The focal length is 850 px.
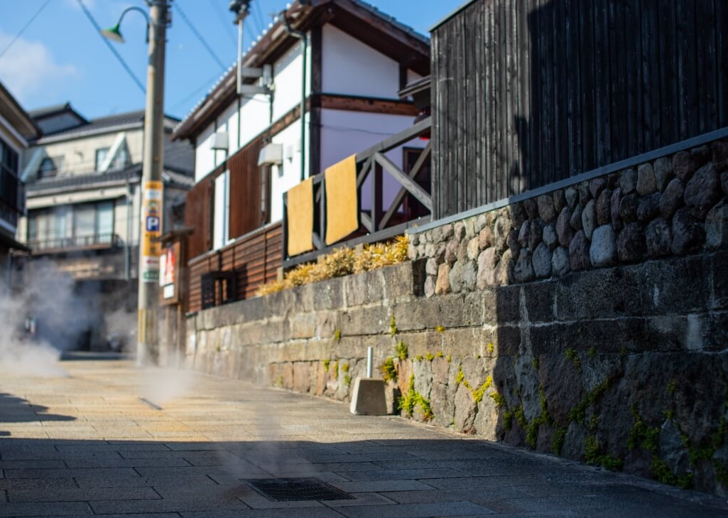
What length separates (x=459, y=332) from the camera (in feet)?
27.1

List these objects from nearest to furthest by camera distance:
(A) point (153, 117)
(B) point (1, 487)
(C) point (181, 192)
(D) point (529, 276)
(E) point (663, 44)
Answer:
1. (B) point (1, 487)
2. (E) point (663, 44)
3. (D) point (529, 276)
4. (A) point (153, 117)
5. (C) point (181, 192)

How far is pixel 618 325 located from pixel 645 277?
1.39 feet

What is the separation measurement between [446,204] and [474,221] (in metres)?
0.77

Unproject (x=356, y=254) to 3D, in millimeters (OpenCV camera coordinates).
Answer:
(-104, -57, 11367)

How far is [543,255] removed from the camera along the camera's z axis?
7.18 meters

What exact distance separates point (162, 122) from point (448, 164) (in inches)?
408

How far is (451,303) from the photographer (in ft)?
27.7

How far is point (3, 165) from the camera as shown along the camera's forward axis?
25959mm

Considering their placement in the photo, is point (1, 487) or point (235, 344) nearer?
point (1, 487)

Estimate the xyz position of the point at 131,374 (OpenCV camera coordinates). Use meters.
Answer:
(-4.21, 2.10, 15.47)

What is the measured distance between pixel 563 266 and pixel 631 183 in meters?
0.96

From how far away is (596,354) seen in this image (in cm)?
634

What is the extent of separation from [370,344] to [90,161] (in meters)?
36.1

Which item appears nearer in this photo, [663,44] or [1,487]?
[1,487]

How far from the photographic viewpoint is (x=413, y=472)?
6.05m

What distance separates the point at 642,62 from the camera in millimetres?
6399

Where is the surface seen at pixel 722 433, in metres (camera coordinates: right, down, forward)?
(2.18, 1.06, 5.19)

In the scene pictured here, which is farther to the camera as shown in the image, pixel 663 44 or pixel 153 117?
pixel 153 117

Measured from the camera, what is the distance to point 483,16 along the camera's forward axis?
873 centimetres

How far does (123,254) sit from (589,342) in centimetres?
3596

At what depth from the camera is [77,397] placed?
34.0 feet

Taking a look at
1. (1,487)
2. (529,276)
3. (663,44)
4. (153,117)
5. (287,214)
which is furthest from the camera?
(153,117)
